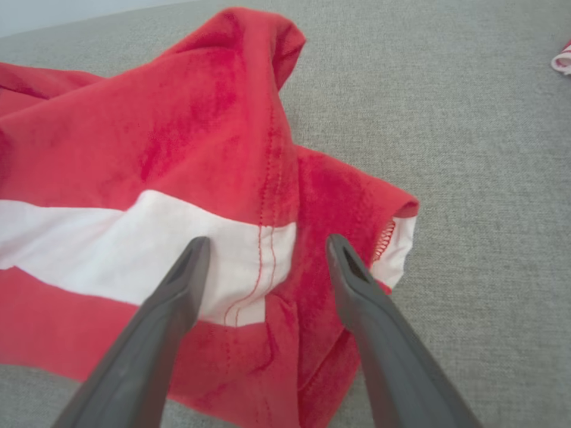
How far off is point (464,23) from whoever took this picture?
A: 5 centimetres
B: 10 centimetres
C: 21 centimetres
D: 46 centimetres
-> C: 21 centimetres
which is nearer, point (332,118) or point (547,309)
A: point (332,118)
B: point (547,309)
-> B: point (547,309)
What is the distance between point (464,260) and point (105,133), measured point to point?
A: 16 centimetres
B: 9 centimetres
C: 31 centimetres
D: 60 centimetres
-> A: 16 centimetres
Please identify which of point (294,101) and point (464,260) is nearest the camera.
A: point (294,101)
B: point (464,260)
-> B: point (464,260)
How far off is point (105,133) from whoever took this picture?
A: 36 centimetres
B: 7 centimetres
C: 21 centimetres
D: 12 centimetres
-> D: 12 centimetres
Depth to point (18,373), please.
A: 39 centimetres
B: 23 centimetres
C: 69 centimetres
D: 13 centimetres
-> D: 13 centimetres
